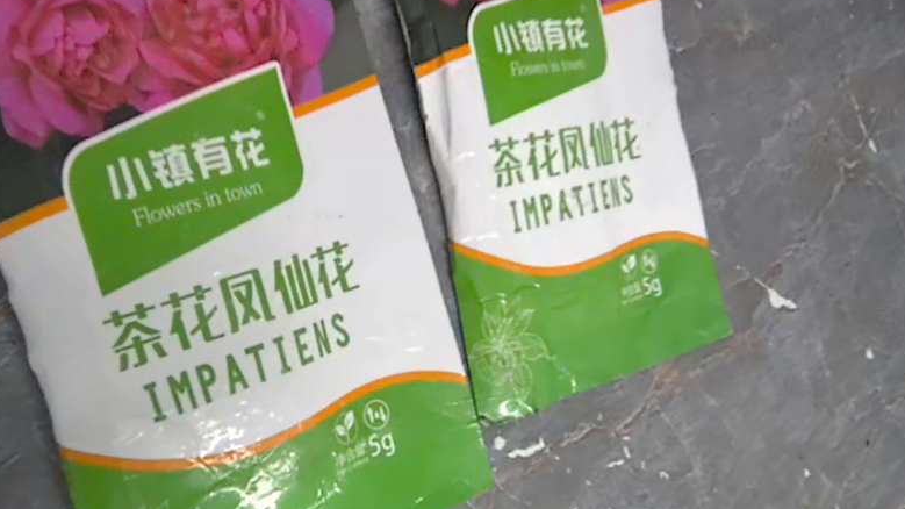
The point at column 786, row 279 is 0.000 m above the tabletop.
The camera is 0.181 m above the tabletop.
